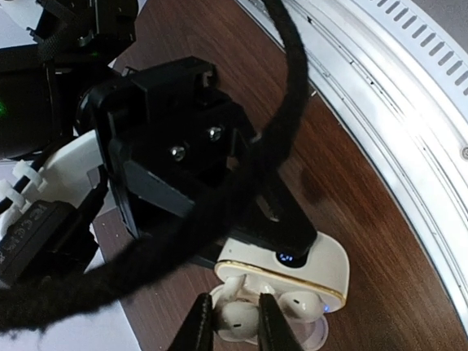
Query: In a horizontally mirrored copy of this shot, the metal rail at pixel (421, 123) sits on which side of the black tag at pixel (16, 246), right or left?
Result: Left.
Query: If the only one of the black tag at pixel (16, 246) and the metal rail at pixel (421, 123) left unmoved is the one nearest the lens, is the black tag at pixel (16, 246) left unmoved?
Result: Yes.
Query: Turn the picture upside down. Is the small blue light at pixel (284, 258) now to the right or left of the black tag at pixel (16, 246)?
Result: Left.
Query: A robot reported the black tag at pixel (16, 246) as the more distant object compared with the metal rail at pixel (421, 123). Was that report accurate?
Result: No.
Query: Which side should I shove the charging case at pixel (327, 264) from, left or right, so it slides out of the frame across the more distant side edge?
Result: Right.
